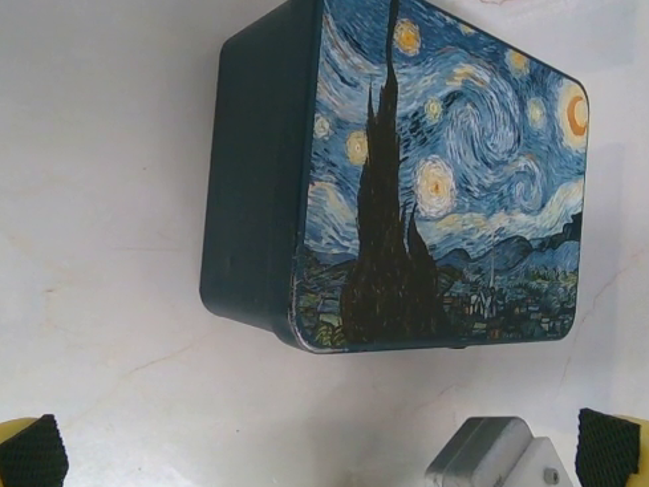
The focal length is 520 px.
Input: So how far is the spot at pixel column 544, row 308 from the spot at pixel column 315, row 117? Give it in inches. Number only.
Output: 6
Input: how far away is the painted tin @ column 441, row 170 from the camera in this shot
Give it in inches. Number only.
Output: 8
Input: The spot at pixel column 226, row 275 and the spot at pixel column 315, row 117: which of them is farther from the lens?
Output: spot at pixel column 226, row 275
